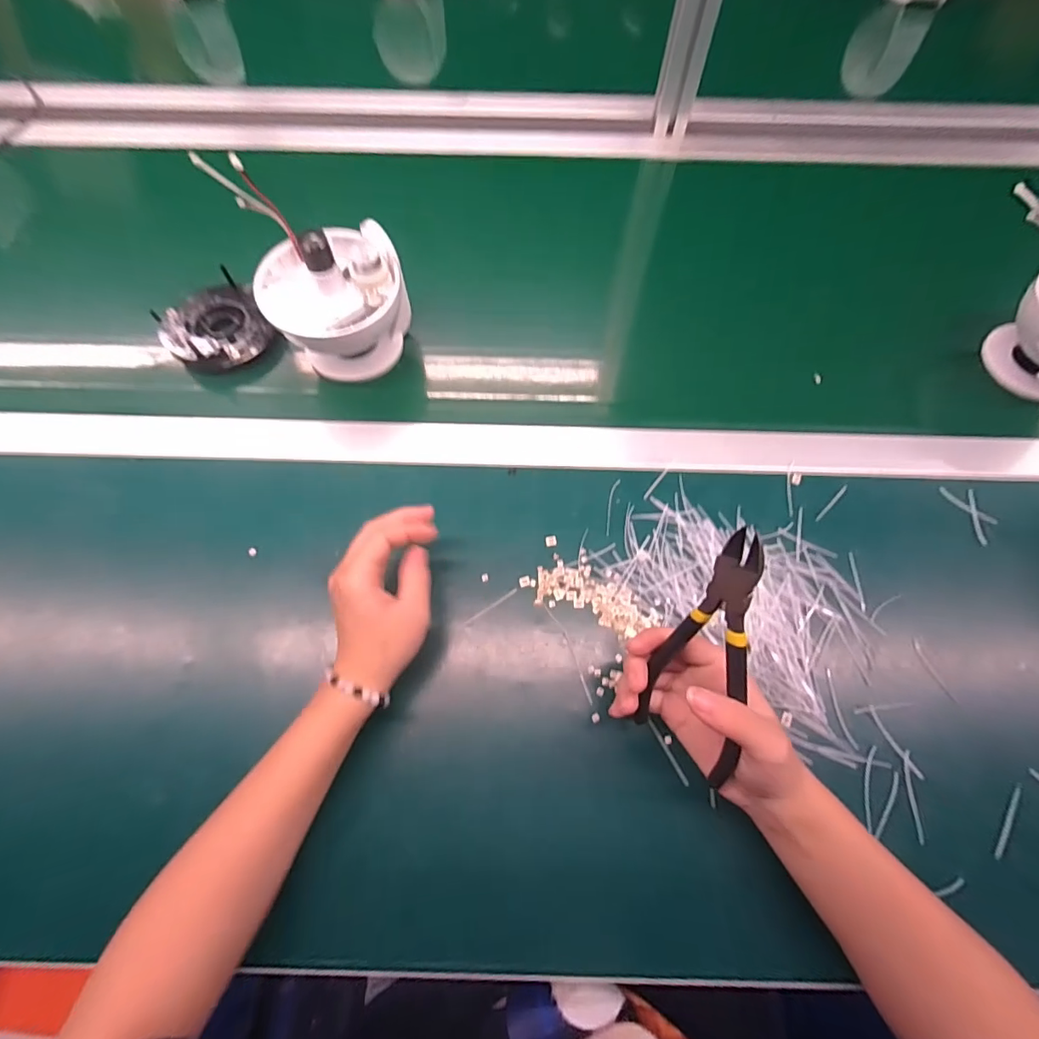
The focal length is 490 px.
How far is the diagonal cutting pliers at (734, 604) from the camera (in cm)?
26.0
